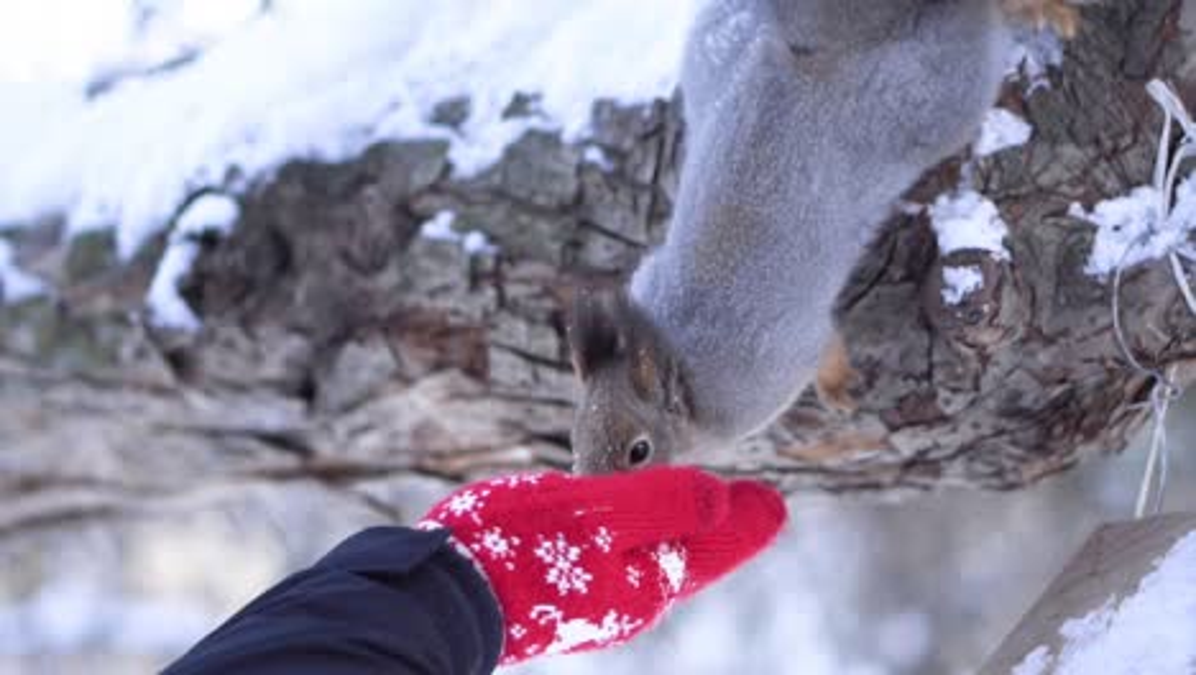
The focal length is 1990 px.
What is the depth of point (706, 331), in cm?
106.9
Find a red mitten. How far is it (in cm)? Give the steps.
Position in the image: (604, 548)
Endpoints: (420, 525), (783, 522)
Span in the image = √((783 − 420)² + (525 − 522)²) = 363 px
Physical span ≈ 16.0 cm
Distance from the camera = focal length × physical span / span in the image = 1990 × 16.0 / 363 = 87.7 cm
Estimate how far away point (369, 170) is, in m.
1.12
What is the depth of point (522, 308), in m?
1.09
